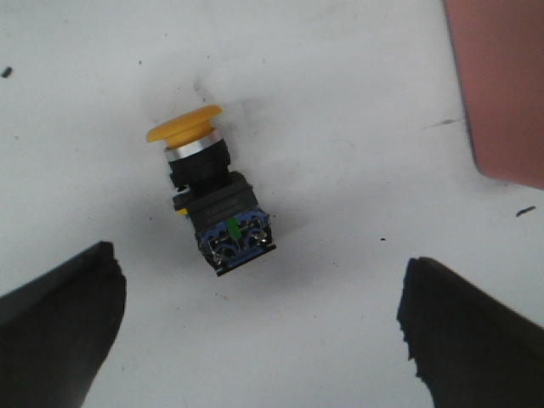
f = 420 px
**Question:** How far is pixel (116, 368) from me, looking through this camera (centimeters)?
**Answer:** 21.6 centimeters

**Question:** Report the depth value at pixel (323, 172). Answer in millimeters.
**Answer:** 231 millimeters

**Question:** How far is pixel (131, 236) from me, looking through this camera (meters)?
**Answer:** 0.210 meters

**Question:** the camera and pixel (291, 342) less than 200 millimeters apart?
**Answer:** no

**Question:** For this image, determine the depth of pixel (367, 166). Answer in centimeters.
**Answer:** 23.7 centimeters

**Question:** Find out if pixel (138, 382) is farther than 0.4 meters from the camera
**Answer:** no

